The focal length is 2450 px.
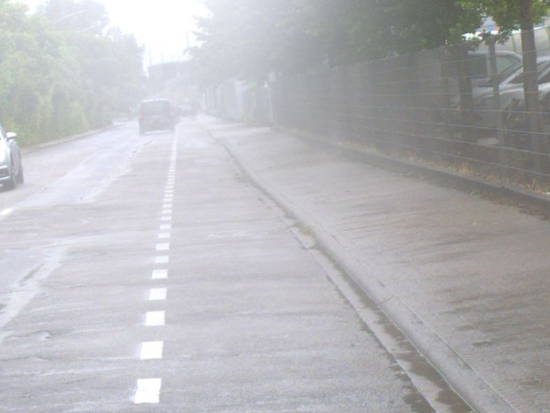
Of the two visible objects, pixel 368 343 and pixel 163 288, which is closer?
pixel 368 343

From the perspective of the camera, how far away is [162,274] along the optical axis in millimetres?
21103

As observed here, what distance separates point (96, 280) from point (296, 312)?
161 inches

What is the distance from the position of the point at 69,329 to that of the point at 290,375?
3.47m

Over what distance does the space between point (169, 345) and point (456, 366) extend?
8.61 ft

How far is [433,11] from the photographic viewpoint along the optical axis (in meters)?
36.7

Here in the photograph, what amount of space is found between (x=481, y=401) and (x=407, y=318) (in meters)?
4.33

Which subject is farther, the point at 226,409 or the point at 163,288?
the point at 163,288

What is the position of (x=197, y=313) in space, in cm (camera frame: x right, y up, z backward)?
(-54, -74, -1724)

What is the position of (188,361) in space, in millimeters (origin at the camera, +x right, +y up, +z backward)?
(-491, -873, -13985)

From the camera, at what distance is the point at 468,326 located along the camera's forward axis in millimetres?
14488

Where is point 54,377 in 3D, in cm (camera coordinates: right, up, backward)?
(-123, -95, -1378)

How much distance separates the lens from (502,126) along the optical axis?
28646mm

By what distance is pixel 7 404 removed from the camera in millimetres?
12316

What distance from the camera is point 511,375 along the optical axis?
12199mm

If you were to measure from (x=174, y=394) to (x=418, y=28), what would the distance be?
3140 centimetres

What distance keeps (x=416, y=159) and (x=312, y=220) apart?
11544 mm

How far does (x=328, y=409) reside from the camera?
11.7 meters

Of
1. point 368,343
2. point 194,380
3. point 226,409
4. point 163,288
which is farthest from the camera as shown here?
point 163,288

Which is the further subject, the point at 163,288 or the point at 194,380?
the point at 163,288

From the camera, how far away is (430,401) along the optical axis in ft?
39.0

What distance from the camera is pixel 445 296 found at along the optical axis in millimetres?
16856

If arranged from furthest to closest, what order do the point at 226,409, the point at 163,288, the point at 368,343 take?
the point at 163,288 → the point at 368,343 → the point at 226,409
